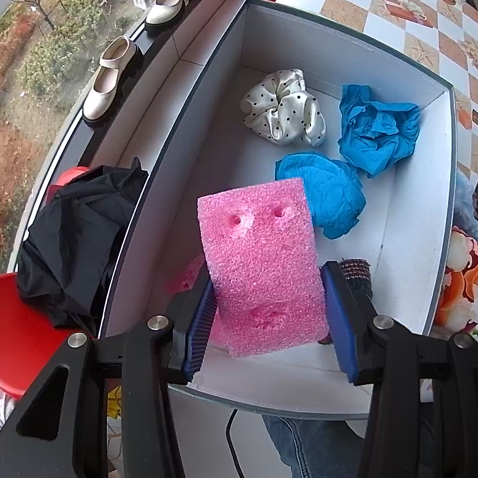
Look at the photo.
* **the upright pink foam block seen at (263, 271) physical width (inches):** 1.6
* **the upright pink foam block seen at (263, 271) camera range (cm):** 10.5
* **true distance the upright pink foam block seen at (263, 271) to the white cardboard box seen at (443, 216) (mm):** 156
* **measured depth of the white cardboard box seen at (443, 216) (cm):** 18.3
